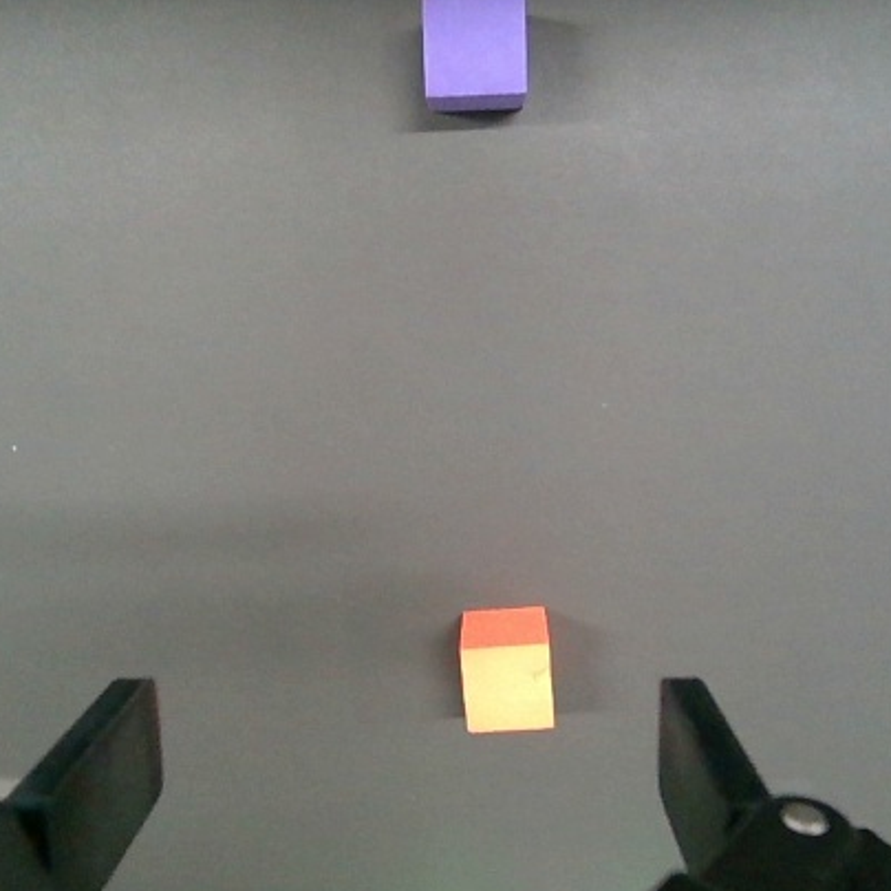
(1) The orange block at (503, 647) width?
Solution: Approximately 2.4 in.
